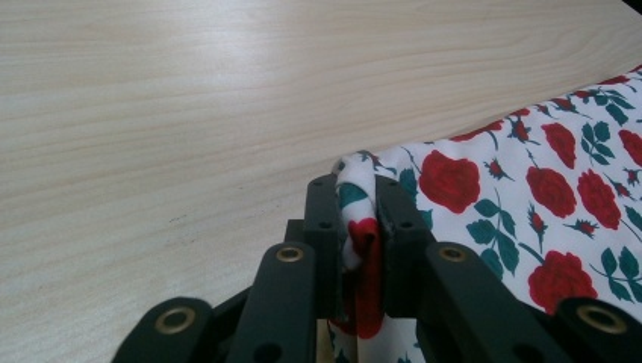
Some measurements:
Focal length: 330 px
point (456, 256) depth from viewpoint (meters) = 0.071
point (270, 212) depth from viewpoint (meters) = 0.141
point (235, 47) depth from viewpoint (meters) = 0.190
point (430, 142) depth from viewpoint (meters) = 0.168
point (302, 82) depth from viewpoint (meters) = 0.189
point (309, 238) depth from viewpoint (meters) = 0.076
distance from point (302, 82) to point (235, 47) (meters) = 0.044
point (594, 141) camera distance (meters) = 0.222
